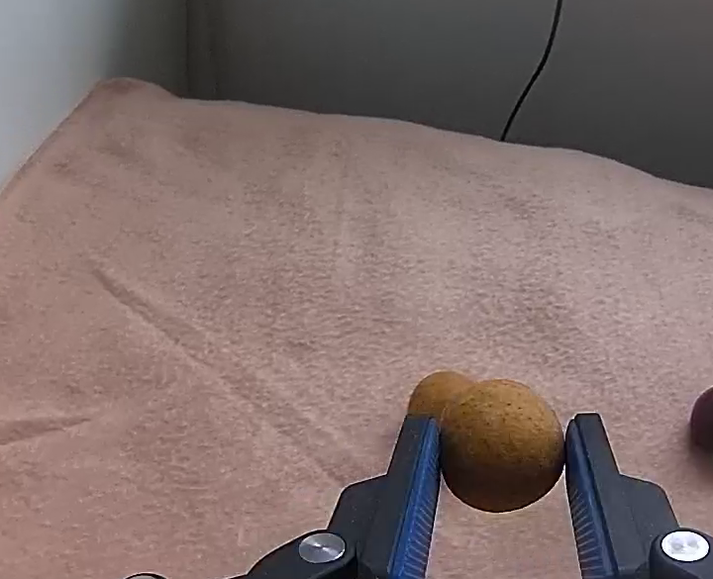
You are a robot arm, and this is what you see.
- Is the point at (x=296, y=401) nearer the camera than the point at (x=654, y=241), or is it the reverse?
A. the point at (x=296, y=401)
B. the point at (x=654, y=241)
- A
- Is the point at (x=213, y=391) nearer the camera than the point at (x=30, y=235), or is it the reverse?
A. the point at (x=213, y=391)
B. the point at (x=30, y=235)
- A
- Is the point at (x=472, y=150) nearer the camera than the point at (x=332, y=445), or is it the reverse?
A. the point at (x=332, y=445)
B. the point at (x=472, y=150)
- A
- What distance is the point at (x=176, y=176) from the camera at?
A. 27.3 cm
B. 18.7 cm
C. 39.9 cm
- A
